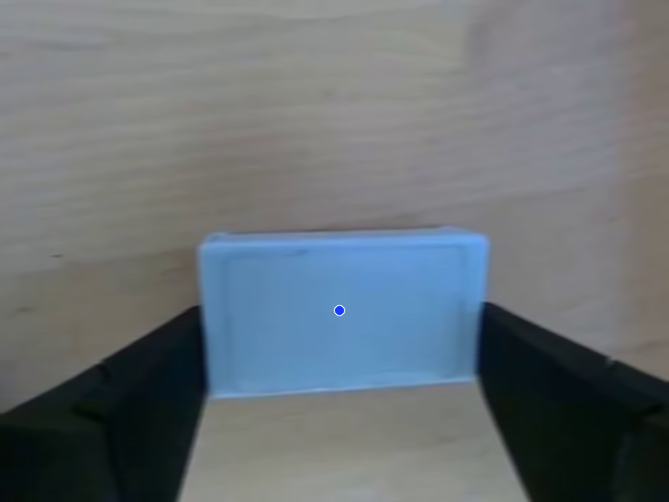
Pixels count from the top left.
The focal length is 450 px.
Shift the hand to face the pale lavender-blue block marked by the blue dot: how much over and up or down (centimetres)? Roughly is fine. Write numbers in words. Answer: Left by zero centimetres / up by one centimetre
